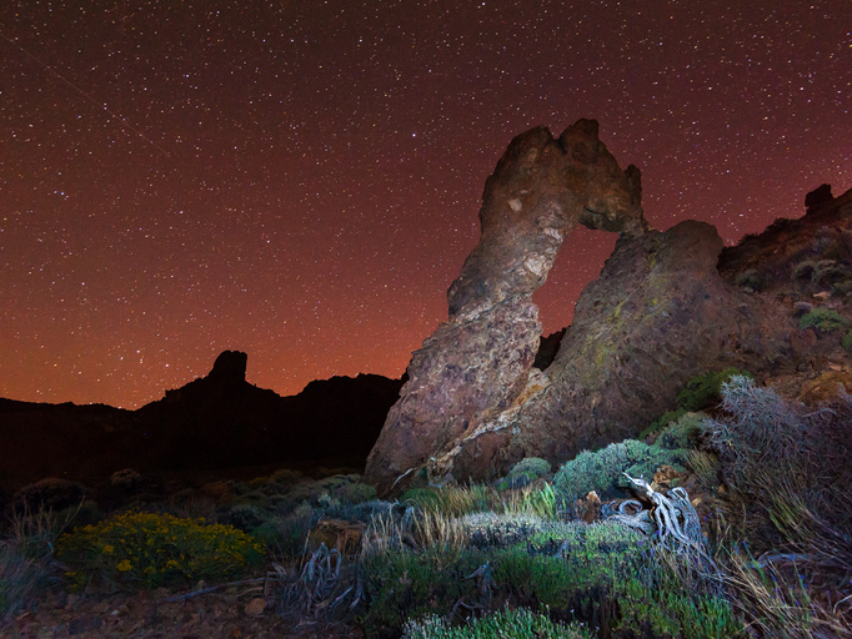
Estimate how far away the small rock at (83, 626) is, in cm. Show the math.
Endpoints: (68, 628), (103, 621)
True size ≈ 27.0 cm
Size in the image = √((103 − 68)² + (628 − 621)²) = 36 px
Focal length ≈ 450 px
Distance from the camera = focal length × true size ÷ size in the image = 450 × 27.0 ÷ 36 = 337.5 cm
